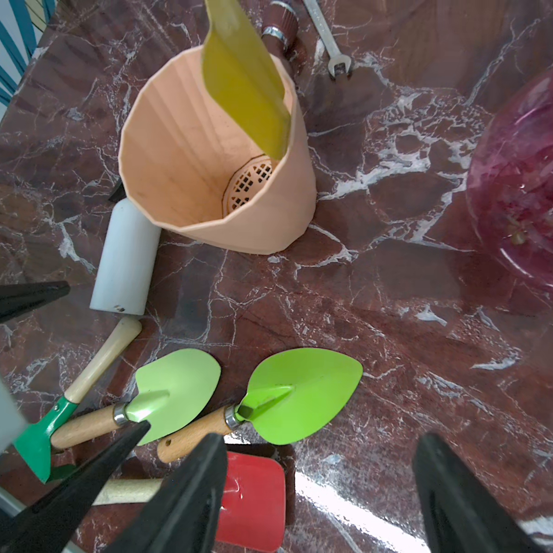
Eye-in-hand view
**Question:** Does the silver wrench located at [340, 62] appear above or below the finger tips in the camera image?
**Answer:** above

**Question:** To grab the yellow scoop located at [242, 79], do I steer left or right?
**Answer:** left

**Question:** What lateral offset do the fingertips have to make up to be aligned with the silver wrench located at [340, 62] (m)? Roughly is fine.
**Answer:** right 0.02 m

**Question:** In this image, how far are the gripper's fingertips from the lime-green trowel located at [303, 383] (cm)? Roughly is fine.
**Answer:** approx. 18 cm

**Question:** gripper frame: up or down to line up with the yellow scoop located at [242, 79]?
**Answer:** up

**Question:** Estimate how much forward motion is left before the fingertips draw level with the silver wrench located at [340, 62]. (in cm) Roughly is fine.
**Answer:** approx. 34 cm

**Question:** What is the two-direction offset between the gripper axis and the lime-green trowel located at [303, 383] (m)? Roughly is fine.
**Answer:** left 0.01 m, down 0.11 m

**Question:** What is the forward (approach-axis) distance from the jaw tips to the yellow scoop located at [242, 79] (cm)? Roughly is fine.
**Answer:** approx. 12 cm

